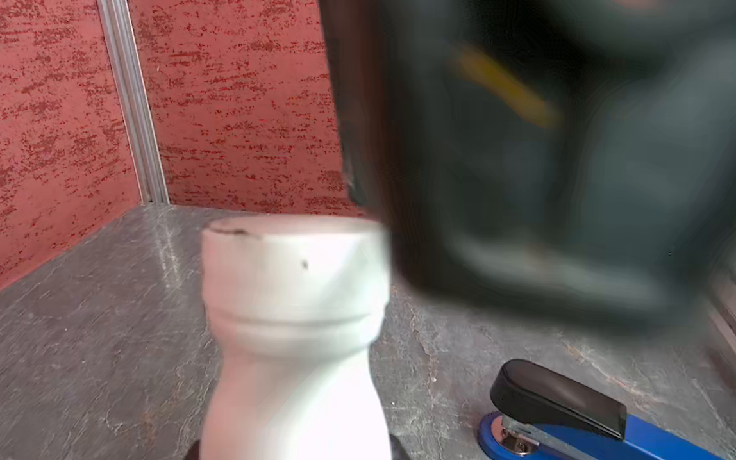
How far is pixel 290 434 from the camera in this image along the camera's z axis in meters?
0.063

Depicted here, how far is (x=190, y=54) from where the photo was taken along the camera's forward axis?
62.8cm

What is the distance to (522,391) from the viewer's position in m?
0.277

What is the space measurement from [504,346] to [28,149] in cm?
59.6

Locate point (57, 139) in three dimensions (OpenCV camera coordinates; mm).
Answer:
(-437, -119, 541)

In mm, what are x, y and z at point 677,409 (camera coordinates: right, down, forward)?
(208, 114, 345)

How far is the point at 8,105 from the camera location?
1.530 ft

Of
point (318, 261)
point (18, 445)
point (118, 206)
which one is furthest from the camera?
point (118, 206)

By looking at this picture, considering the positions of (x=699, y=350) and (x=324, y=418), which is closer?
(x=324, y=418)

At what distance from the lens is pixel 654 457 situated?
25.5 centimetres

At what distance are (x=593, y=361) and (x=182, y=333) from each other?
35.4 cm

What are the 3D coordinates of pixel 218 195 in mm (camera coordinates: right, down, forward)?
(-263, -56, 723)

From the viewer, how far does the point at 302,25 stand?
58.0 cm

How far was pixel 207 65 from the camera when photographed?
630 millimetres

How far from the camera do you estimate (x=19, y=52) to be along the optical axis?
1.556 ft

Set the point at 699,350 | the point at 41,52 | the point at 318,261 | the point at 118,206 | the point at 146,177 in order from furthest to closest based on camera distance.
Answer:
the point at 146,177
the point at 118,206
the point at 41,52
the point at 699,350
the point at 318,261

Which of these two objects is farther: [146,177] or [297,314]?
[146,177]

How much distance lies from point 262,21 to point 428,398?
50.3cm

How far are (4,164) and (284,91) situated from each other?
14.91 inches

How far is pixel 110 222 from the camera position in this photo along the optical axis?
647 millimetres

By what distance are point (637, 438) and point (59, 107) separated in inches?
27.12

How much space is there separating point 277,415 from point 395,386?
302mm

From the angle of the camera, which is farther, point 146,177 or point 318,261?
point 146,177
